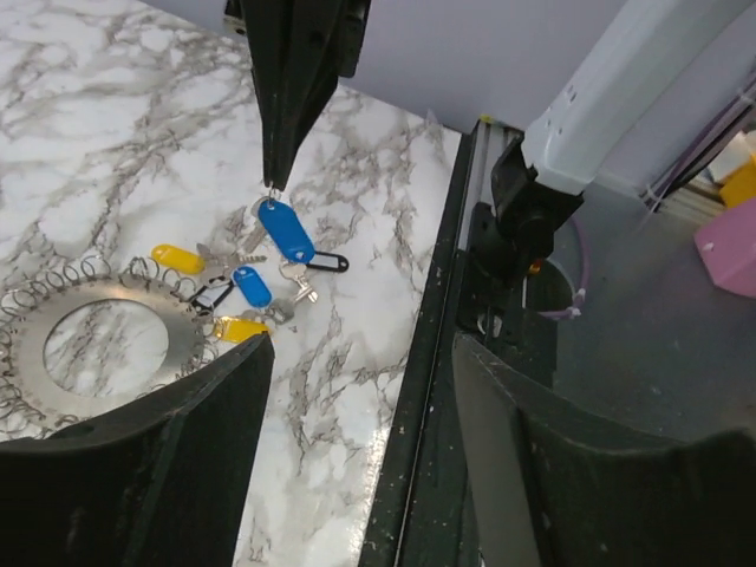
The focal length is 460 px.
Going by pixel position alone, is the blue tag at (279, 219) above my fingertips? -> yep
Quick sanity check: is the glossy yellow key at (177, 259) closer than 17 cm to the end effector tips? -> nope
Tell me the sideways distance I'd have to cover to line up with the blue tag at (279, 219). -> 5.3 cm to the left
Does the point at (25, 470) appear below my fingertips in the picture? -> yep
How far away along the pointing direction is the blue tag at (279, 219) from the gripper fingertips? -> 12.3 cm
